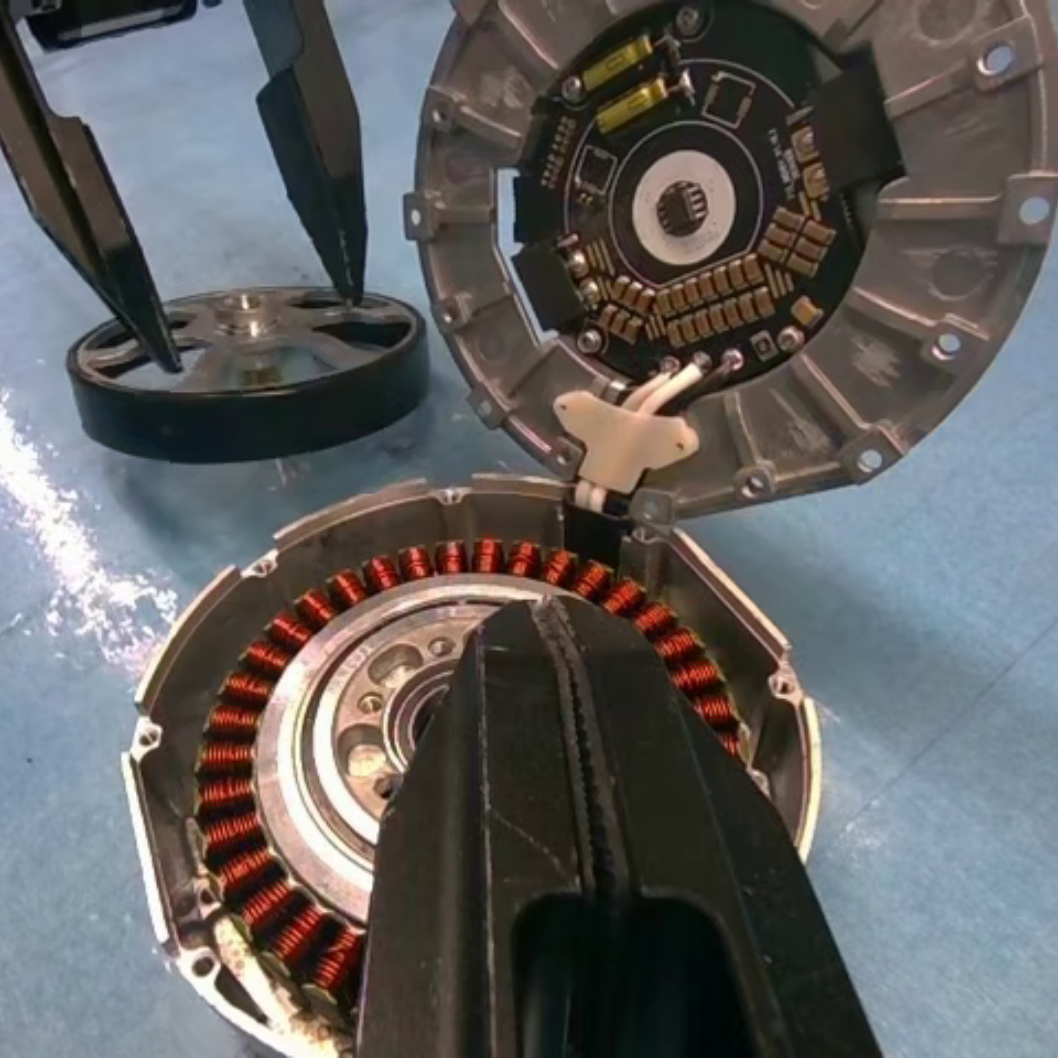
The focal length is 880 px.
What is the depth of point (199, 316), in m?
0.23
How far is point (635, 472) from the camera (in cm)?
14.5
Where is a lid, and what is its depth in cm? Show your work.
Pixel: (783, 208)
Opposite edges: (422, 262), (1039, 262)
Span in the image = 1039 - 422 = 617 px
True span ~ 9.2 cm
Distance from the camera = focal length * true span / span in the image = 880 * 9.2 / 617 = 13.1 cm
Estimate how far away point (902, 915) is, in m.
0.13
